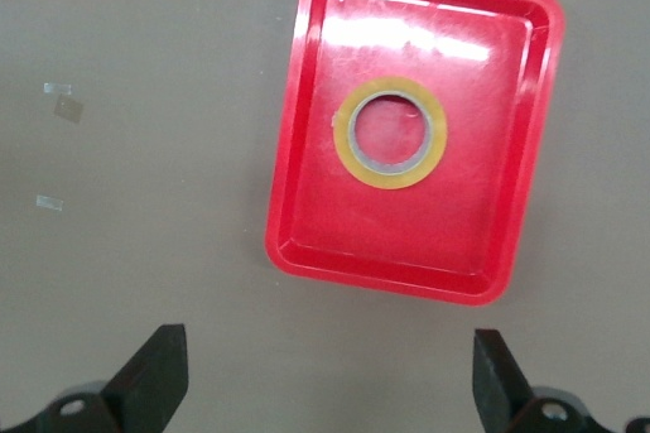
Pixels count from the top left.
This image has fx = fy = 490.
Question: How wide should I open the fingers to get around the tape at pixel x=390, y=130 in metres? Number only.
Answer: 0.117

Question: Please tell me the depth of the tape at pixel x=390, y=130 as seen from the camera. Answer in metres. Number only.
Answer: 0.533

